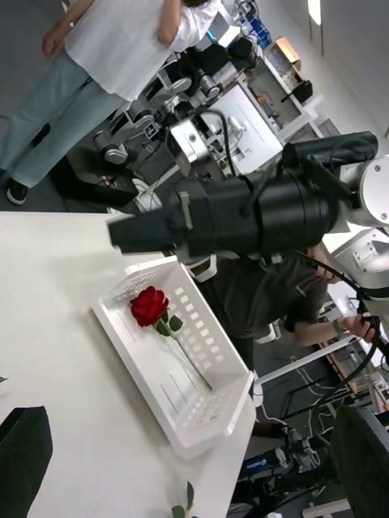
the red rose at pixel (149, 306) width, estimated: 83mm
